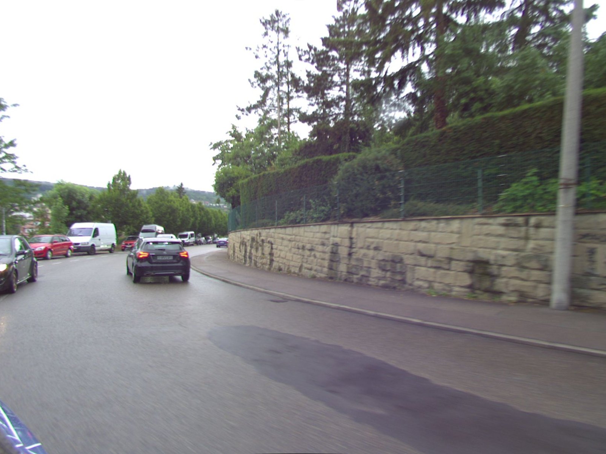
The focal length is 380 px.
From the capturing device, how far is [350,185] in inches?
464

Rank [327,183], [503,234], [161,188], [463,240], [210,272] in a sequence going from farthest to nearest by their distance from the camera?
[161,188]
[210,272]
[327,183]
[463,240]
[503,234]

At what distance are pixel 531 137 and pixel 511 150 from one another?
462mm

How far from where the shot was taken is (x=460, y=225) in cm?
878

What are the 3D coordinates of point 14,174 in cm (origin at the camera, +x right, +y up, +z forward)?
(-2056, 364, 2690)

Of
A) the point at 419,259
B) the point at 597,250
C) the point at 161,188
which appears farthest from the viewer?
the point at 161,188

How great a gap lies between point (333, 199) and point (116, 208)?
106 ft

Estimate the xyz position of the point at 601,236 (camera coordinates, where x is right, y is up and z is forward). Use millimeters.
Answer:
(5455, -168, 6918)

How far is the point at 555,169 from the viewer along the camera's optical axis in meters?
7.98

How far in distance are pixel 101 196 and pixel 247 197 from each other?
1075 inches

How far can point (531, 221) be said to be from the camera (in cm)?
775

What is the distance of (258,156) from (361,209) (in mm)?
17499

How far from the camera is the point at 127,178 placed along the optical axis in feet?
132

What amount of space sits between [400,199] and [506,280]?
380cm

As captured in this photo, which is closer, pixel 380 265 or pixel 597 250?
pixel 597 250

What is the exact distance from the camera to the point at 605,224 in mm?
6898

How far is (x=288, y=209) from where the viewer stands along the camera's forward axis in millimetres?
15584

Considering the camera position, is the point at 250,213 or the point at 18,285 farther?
the point at 250,213

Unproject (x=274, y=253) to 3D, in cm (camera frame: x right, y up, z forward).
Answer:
(-113, -103, 1502)

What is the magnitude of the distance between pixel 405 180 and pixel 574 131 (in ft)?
13.9

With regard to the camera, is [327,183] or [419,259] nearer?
[419,259]

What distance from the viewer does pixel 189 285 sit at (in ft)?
39.3

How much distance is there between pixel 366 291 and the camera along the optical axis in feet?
34.0
